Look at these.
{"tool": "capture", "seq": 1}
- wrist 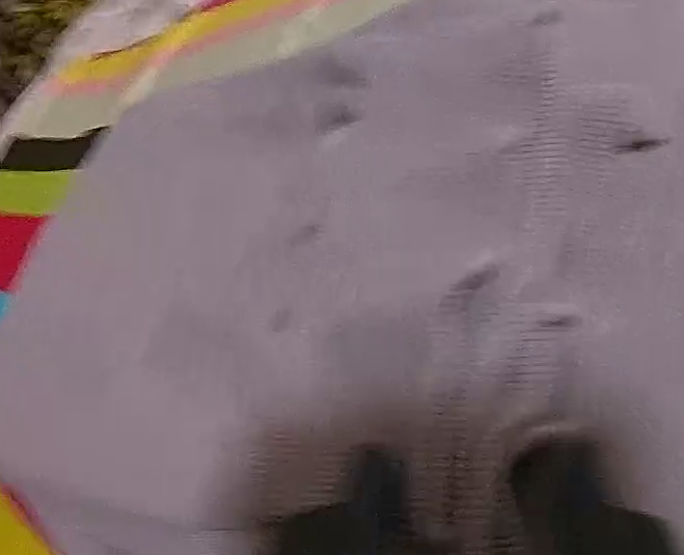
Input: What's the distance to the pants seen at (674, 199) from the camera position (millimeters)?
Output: 140mm
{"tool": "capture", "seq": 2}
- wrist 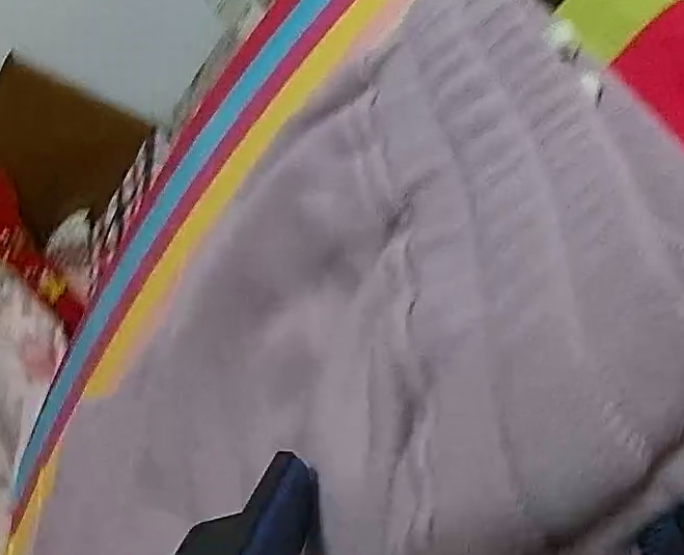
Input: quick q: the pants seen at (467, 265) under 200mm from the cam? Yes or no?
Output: yes
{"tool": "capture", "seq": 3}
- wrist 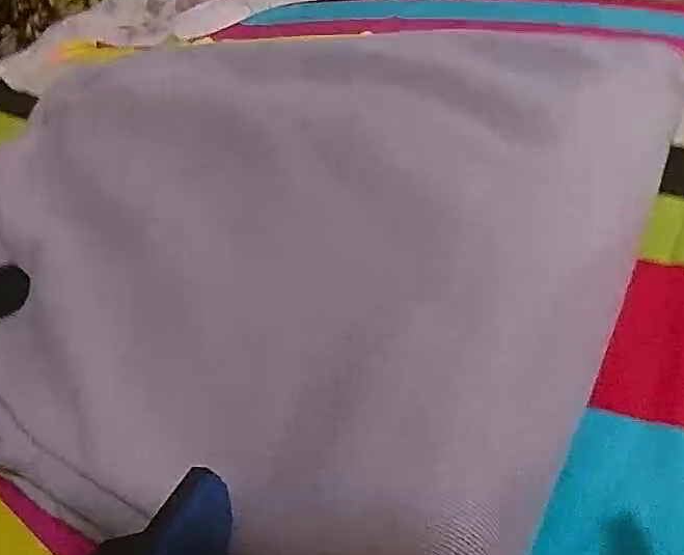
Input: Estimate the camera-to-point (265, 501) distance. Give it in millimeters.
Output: 116mm
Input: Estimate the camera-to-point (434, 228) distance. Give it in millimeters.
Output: 158mm
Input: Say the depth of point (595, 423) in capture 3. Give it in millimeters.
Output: 154mm
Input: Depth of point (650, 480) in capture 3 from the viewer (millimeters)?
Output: 135mm
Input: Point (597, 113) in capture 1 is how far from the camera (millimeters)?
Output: 169mm
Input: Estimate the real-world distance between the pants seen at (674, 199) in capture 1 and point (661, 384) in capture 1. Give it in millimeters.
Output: 49mm
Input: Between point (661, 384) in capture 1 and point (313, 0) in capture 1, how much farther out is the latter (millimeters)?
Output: 273mm
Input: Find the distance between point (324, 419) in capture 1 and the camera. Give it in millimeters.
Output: 171mm
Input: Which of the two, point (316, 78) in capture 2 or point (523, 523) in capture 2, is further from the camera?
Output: point (316, 78) in capture 2
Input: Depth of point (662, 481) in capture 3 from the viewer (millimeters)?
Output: 134mm
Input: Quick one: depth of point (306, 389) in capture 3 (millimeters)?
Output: 133mm
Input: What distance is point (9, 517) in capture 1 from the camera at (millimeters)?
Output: 279mm
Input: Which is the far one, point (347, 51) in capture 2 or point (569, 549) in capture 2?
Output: point (347, 51) in capture 2
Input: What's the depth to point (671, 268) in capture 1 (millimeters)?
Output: 131mm
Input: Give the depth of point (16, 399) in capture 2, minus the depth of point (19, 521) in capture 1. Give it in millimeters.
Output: 1084mm
